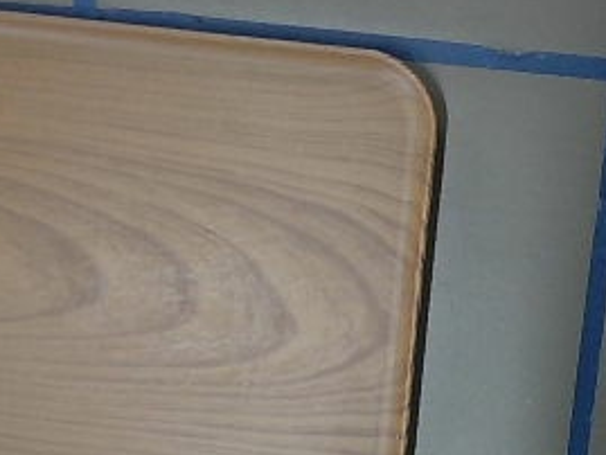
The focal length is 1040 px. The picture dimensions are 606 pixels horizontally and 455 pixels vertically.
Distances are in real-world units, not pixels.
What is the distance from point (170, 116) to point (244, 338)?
107 millimetres

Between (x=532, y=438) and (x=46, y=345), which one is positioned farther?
(x=46, y=345)

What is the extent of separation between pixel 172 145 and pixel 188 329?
0.086m

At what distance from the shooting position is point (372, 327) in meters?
0.488

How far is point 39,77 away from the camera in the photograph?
502 millimetres

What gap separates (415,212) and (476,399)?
9.4cm

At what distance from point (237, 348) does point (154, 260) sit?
0.056m

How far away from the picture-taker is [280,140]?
48.6 cm

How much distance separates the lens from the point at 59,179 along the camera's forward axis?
0.506 meters

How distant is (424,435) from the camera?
49.2 centimetres

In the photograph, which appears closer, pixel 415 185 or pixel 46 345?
pixel 415 185

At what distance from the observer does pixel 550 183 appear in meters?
0.467

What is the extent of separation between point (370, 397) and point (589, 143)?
0.514 feet

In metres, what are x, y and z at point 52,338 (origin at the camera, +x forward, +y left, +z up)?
(0.516, 0.116, -0.053)

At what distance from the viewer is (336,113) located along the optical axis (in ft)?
1.573

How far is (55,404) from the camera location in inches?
20.50

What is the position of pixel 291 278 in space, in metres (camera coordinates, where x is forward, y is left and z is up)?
(0.492, 0.005, -0.024)

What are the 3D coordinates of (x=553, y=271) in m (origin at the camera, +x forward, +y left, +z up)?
(0.472, -0.115, -0.020)

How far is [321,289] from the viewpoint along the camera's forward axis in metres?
0.491
